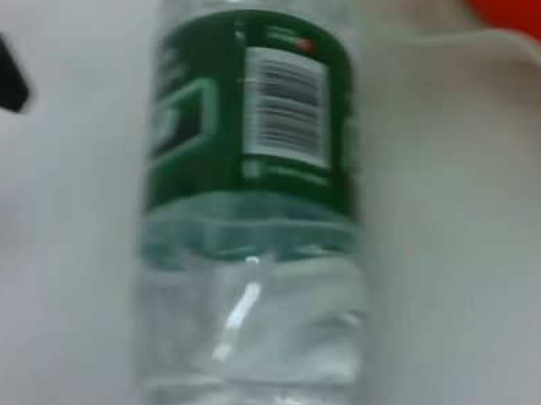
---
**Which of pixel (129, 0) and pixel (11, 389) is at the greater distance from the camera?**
Probably pixel (129, 0).

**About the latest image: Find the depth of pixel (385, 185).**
Roughly 26.0 cm.

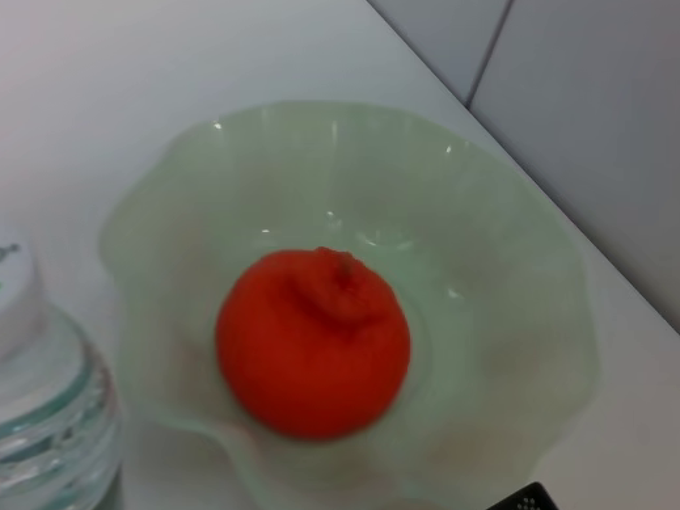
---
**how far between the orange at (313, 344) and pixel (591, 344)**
Somewhere around 14.4 cm.

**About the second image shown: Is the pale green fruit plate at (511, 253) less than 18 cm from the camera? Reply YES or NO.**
NO.

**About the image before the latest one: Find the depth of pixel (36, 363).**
About 25.2 cm.

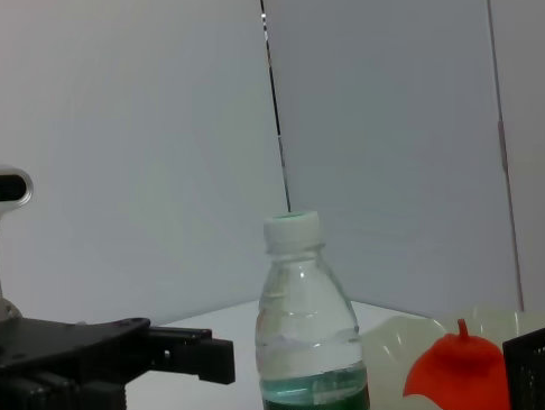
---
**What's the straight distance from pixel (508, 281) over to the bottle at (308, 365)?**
About 38.2 cm, straight-line.

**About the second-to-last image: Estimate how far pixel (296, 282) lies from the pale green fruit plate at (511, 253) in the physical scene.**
Roughly 13.2 cm in a straight line.

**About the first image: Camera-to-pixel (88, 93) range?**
It's roughly 29.4 cm from the lens.

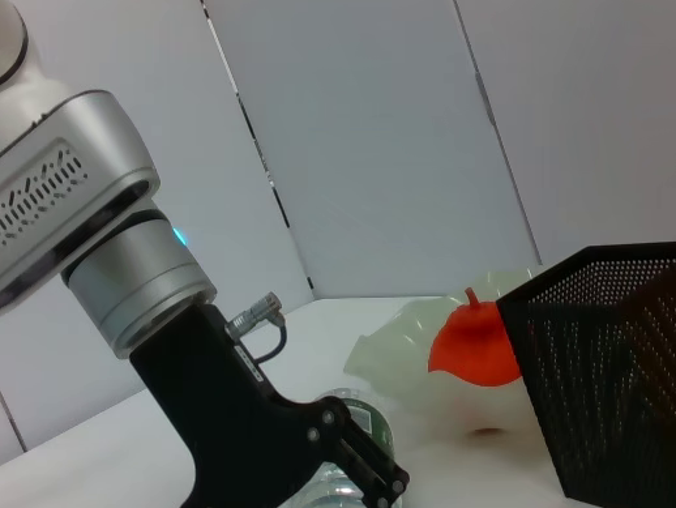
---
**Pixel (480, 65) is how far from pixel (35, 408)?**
The distance is about 60.0 cm.

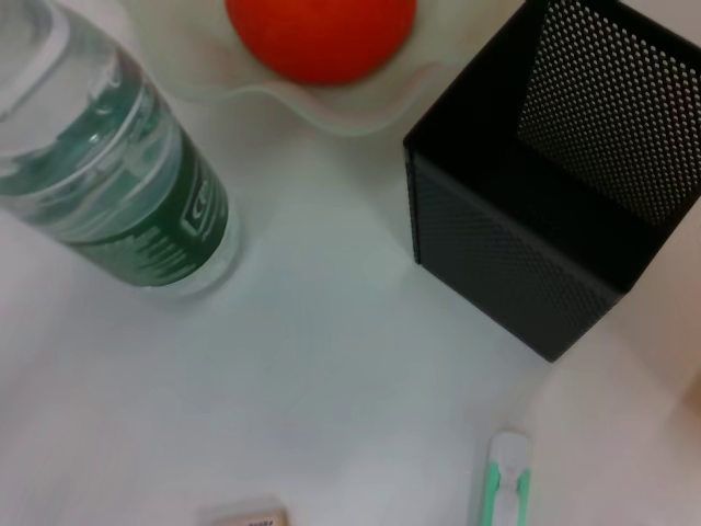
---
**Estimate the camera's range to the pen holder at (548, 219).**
It's roughly 28.3 cm from the lens.

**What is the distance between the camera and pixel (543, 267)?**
It's about 18.9 cm away.

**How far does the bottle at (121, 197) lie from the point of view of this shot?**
Maybe 20.5 cm.

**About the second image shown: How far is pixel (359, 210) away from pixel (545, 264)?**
Best guess: 10.3 cm.

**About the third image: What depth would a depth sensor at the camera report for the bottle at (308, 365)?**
Around 36.0 cm.

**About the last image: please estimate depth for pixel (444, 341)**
That's 27.6 cm.

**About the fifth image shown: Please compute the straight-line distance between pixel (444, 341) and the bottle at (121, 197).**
Approximately 14.0 cm.

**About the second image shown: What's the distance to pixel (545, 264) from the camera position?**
40.1 cm or so.

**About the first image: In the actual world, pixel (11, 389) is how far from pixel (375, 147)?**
Somewhere around 13.4 cm.

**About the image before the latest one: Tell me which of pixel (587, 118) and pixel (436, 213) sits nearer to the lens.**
Pretty sure it's pixel (587, 118).

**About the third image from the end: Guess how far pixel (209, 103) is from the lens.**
93.9 cm or so.

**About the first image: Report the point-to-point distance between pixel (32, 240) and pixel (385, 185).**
About 11.5 cm, straight-line.

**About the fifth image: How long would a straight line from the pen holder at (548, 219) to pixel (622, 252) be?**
About 3.2 cm.

